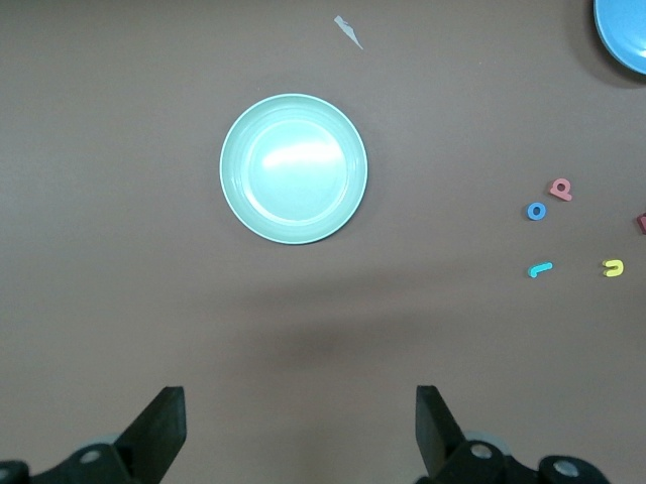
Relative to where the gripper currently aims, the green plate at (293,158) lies 0.04m left and 0.15m up.
